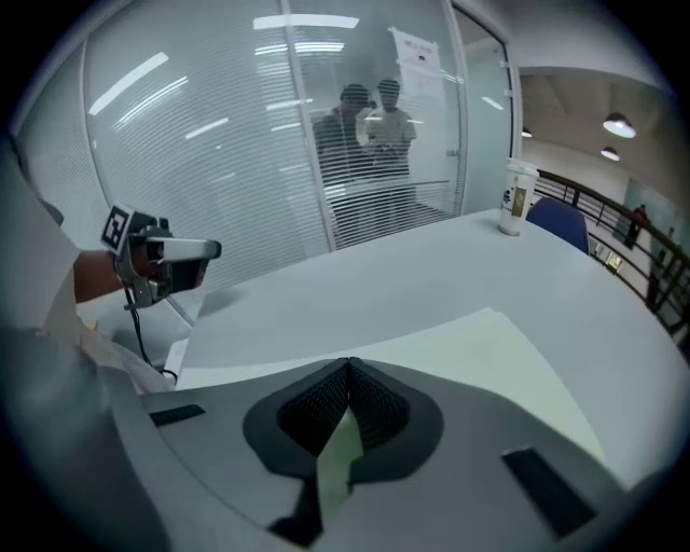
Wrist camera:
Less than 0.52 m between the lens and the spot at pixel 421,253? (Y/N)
Y
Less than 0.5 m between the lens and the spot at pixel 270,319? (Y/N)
Y
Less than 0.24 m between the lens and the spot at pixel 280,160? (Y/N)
N
